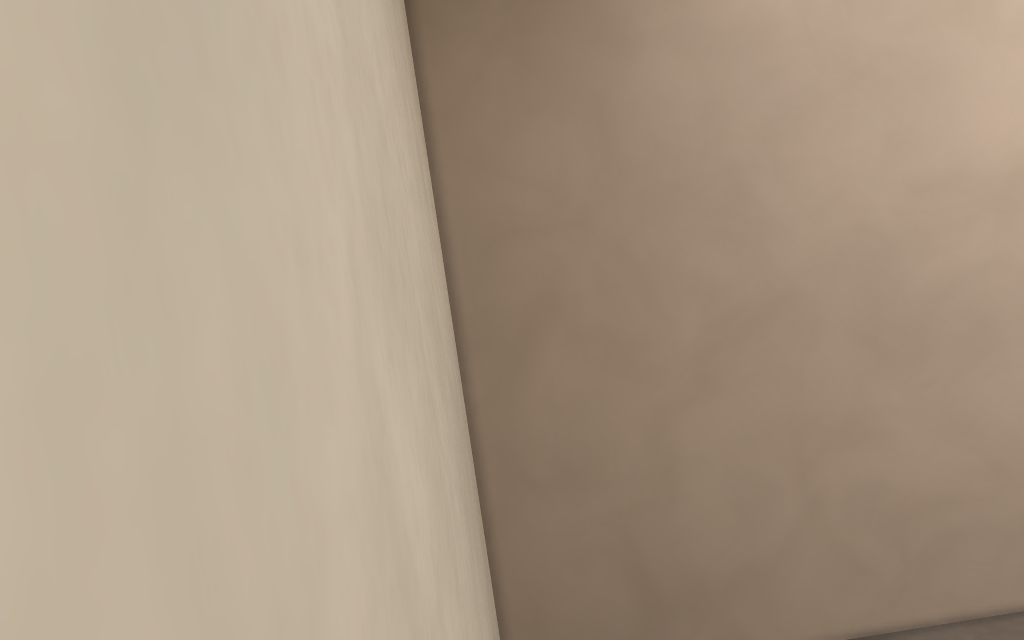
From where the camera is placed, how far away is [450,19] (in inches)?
100.46

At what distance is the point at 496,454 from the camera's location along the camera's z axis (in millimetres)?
2694

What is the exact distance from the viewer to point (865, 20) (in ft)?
8.57

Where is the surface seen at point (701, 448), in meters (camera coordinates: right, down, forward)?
(0.578, 0.392, 2.725)

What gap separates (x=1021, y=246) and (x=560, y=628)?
1.83 meters

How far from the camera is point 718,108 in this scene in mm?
2617

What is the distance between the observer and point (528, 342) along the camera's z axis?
2663 millimetres

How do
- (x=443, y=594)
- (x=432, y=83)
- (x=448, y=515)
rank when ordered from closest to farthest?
1. (x=443, y=594)
2. (x=448, y=515)
3. (x=432, y=83)

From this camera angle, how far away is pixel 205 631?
0.24 metres

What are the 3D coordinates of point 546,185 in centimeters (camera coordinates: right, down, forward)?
(10.1, -39.4, 261.6)

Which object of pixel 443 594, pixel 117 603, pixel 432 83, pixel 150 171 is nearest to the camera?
pixel 117 603

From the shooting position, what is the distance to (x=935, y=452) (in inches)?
108.82

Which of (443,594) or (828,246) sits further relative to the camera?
(828,246)

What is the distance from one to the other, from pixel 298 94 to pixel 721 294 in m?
2.30

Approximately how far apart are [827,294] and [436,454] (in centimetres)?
185.7

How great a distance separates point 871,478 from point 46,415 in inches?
114.05

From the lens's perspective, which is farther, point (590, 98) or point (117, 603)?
point (590, 98)

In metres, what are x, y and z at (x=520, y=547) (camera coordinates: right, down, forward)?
(0.026, 0.695, 2.729)

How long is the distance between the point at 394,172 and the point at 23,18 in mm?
1000

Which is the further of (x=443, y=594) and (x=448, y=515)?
(x=448, y=515)

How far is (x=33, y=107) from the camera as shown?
18.2 centimetres

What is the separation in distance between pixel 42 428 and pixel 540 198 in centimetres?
248.7

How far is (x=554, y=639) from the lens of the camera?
9.076 feet
